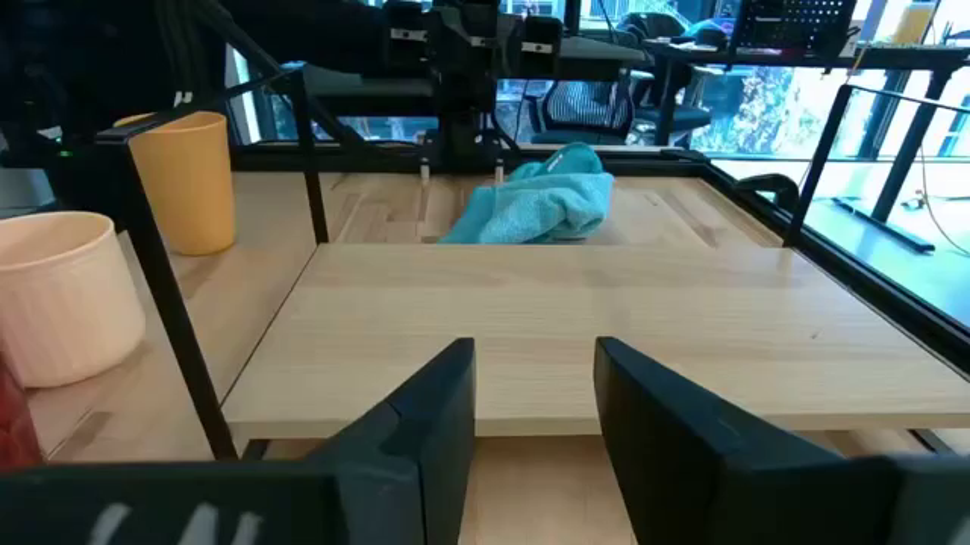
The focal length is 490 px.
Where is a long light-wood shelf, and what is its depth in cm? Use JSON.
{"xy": [576, 327], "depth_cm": 30.7}
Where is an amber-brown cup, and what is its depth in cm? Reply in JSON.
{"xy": [191, 180], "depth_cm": 43.0}
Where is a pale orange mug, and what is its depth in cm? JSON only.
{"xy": [62, 295], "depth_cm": 28.4}
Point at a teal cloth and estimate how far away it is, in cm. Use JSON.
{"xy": [540, 205], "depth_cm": 48.1}
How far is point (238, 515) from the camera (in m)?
0.035
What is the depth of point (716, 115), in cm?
348.2
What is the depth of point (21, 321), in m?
0.280
